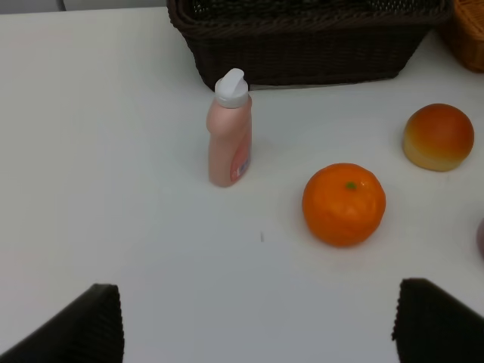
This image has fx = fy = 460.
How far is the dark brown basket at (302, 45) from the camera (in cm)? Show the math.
True span ≈ 24.9 cm
Edge pixels: (187, 44), (419, 44)
Span in pixels = 419 - 187 = 232 px
Depth = focal length · true span / span in pixels = 460 · 24.9 / 232 = 49.4 cm
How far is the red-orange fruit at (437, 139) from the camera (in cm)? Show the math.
True span ≈ 6.6 cm
Edge pixels: (432, 170), (445, 104)
Span in pixels = √((445 - 432)² + (170 - 104)²) = 67 px
Depth = focal length · true span / span in pixels = 460 · 6.6 / 67 = 45.3 cm
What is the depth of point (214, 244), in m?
0.414
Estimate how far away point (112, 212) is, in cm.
43.1
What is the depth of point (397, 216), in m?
0.436
